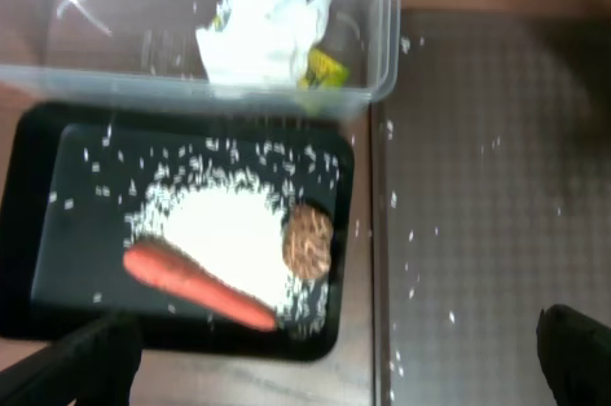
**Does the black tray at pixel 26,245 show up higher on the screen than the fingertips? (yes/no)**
Yes.

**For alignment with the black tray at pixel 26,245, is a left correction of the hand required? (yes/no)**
Yes

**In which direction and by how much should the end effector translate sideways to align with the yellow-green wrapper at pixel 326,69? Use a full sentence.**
Laterally, the yellow-green wrapper at pixel 326,69 lies away from the gripper tips by 12mm to the left.

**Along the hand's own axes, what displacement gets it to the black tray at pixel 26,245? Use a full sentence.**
The fingertips will meet the black tray at pixel 26,245 after a gripper-frame move of 260mm to the left, 129mm down and 216mm forward.

